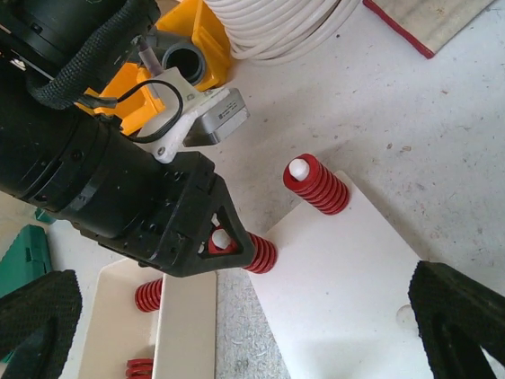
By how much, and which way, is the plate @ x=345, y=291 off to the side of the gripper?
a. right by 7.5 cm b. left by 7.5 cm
a.
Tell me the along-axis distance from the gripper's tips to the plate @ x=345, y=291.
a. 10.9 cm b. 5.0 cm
a.
